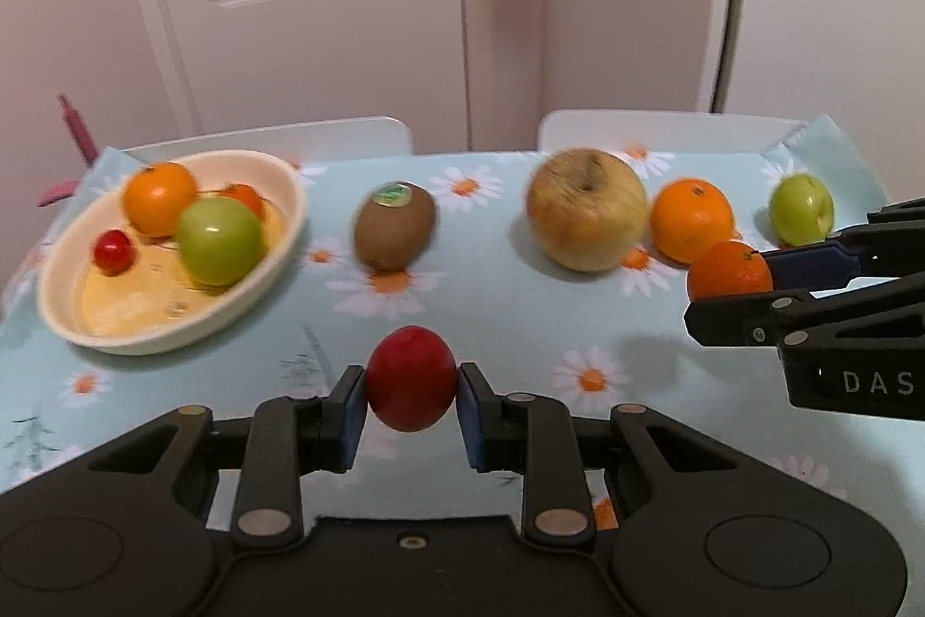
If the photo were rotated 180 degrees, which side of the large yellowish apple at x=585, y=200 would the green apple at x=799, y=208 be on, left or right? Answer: left
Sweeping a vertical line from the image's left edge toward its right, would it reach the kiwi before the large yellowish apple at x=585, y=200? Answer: yes
